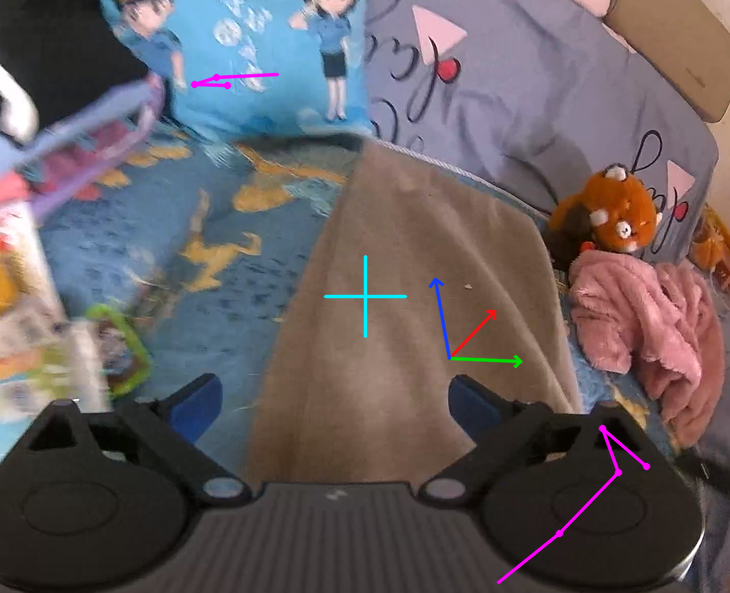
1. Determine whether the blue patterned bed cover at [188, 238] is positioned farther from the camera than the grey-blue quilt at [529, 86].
no
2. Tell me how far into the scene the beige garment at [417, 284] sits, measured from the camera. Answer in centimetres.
37.3cm
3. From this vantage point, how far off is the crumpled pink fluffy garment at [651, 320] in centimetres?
41.5cm
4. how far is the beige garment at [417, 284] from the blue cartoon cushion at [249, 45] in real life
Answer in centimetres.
37.1cm
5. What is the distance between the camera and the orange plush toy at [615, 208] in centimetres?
49.0cm
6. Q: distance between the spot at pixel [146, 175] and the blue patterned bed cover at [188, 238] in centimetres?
9.6cm
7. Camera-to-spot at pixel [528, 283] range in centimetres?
43.9cm
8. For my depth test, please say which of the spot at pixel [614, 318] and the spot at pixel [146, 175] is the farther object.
the spot at pixel [614, 318]
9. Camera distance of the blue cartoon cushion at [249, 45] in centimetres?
39.5cm
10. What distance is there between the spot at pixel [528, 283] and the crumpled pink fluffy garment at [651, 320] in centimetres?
20.6cm
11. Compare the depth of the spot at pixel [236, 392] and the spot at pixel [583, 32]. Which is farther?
the spot at pixel [583, 32]
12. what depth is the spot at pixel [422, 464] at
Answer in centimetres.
25.1cm
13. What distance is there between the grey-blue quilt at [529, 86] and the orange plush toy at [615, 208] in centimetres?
26.3cm
